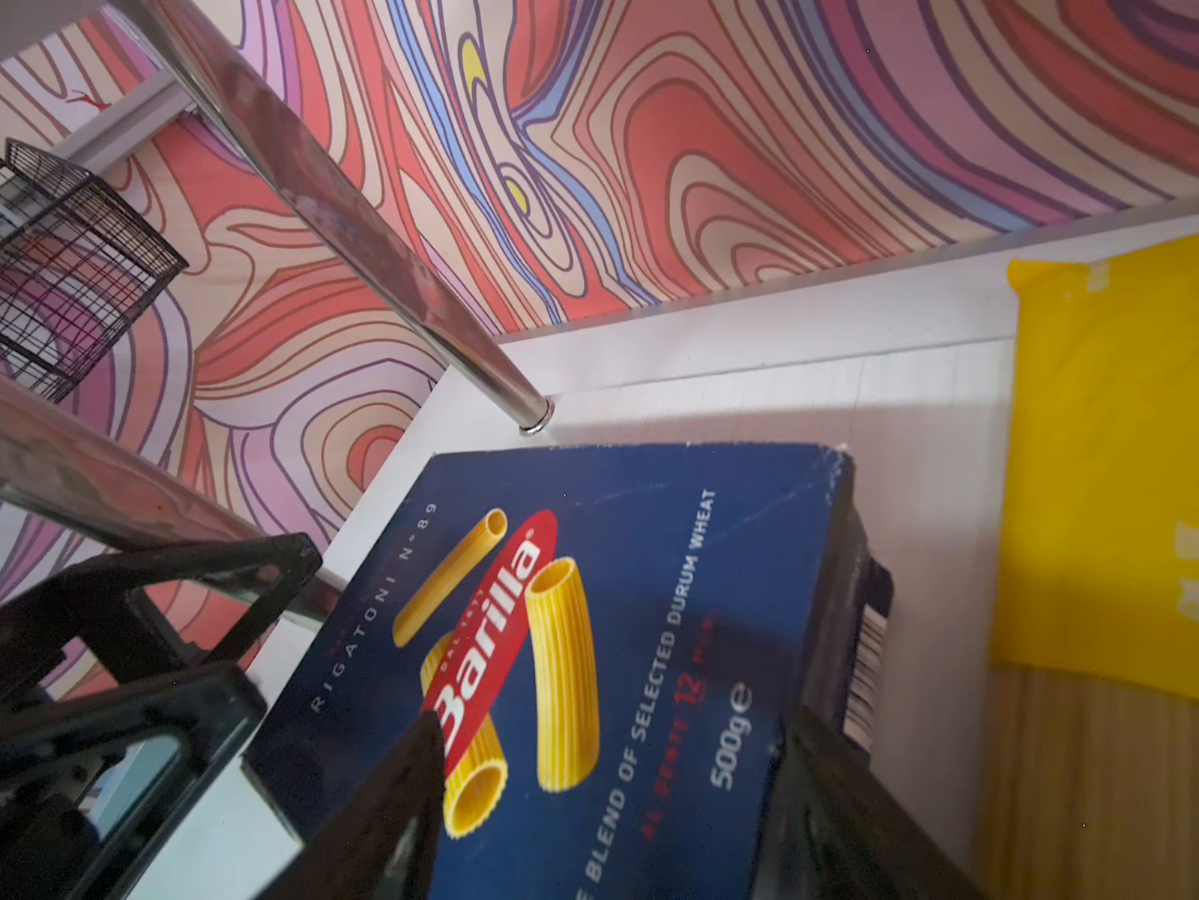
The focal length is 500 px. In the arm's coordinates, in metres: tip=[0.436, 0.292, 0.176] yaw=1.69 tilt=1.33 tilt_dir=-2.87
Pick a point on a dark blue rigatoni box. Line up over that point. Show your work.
Dark blue rigatoni box: pixel (732, 579)
Spot straight below the gripper: (651, 767)
Gap right in the picture ≈ 0.026 m
Gap up in the picture ≈ 0.033 m
Picture right, in the arm's axes = (cos(yaw), sin(yaw)) = (cos(1.69), sin(1.69)) = (-0.119, 0.993)
Picture up, in the arm's axes = (-sin(yaw), cos(yaw)) = (-0.993, -0.119)
Move = gap right * picture right + gap up * picture up = 0.026 * (-0.119, 0.993) + 0.033 * (-0.993, -0.119) = (-0.036, 0.022) m
Target = tip + move = (0.436, 0.292) + (-0.036, 0.022) = (0.400, 0.314) m
Length of the move = sqrt((-0.036)^2 + 0.022^2) = 0.042 m
Lined up before the move (within 0.02 m)? 0.042 >= 0.02, so no
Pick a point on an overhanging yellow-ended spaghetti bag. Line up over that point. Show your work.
Overhanging yellow-ended spaghetti bag: pixel (1176, 554)
Spot straight below the gripper: (651, 767)
Gap right in the picture ≈ 0.116 m
Gap up in the picture ≈ 0.033 m
Picture right, in the arm's axes = (cos(yaw), sin(yaw)) = (cos(1.69), sin(1.69)) = (-0.119, 0.993)
Picture up, in the arm's axes = (-sin(yaw), cos(yaw)) = (-0.993, -0.119)
Move = gap right * picture right + gap up * picture up = 0.116 * (-0.119, 0.993) + 0.033 * (-0.993, -0.119) = (-0.047, 0.111) m
Target = tip + move = (0.436, 0.292) + (-0.047, 0.111) = (0.389, 0.403) m
Length of the move = sqrt((-0.047)^2 + 0.111^2) = 0.121 m
Lined up before the move (within 0.02 m)? 0.121 >= 0.02, so no
